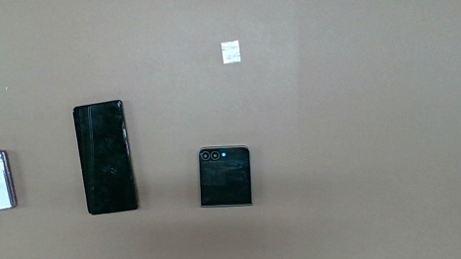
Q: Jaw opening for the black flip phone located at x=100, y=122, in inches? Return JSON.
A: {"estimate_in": 2.8}
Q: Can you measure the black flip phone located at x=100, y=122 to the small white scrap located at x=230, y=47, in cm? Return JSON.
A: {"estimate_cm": 20.9}
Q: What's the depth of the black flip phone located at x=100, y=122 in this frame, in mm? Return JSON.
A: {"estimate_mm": 541}
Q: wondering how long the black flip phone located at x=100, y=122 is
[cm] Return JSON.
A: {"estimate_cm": 15.5}
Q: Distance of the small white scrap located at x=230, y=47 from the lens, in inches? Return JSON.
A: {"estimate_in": 20.9}
